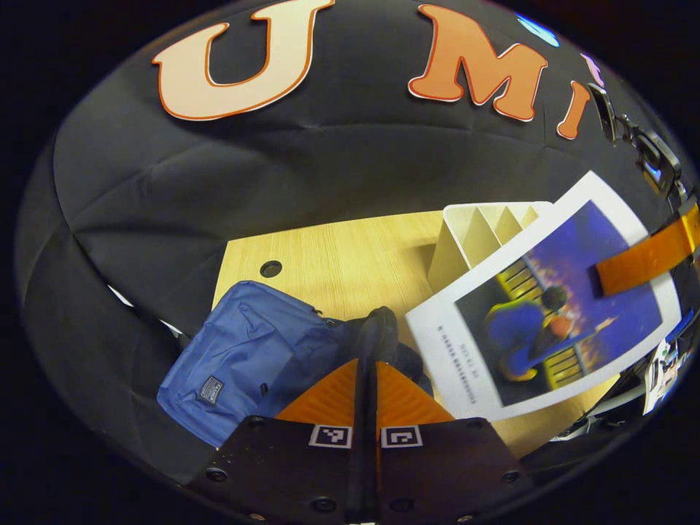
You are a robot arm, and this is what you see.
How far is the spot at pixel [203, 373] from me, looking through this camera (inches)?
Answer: Approximately 10.2 in.
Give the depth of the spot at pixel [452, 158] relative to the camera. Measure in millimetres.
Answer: Approximately 480 mm.
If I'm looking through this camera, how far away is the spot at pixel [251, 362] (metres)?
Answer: Approximately 0.286 m.
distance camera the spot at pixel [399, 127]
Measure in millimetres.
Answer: Approximately 392 mm.
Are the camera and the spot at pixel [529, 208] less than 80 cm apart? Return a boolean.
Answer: True
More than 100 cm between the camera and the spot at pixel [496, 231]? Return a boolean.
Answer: False
